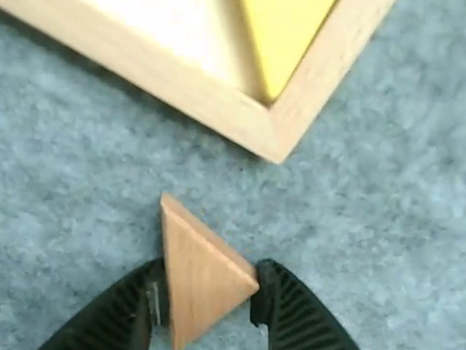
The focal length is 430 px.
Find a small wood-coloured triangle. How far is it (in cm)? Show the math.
Position in the image: (201, 277)
Opposite edges: (166, 273), (250, 265)
Size in pixels = √((250 − 166)² + (273 − 265)²) = 84 px
Actual size ≈ 2.3 cm
Distance from the camera = focal length × actual size ÷ size in pixels = 430 × 2.3 ÷ 84 = 11.8 cm
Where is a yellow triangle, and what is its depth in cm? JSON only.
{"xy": [286, 8], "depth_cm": 8.5}
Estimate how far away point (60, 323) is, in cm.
12.7
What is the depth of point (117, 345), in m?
0.089
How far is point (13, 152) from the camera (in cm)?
10.6
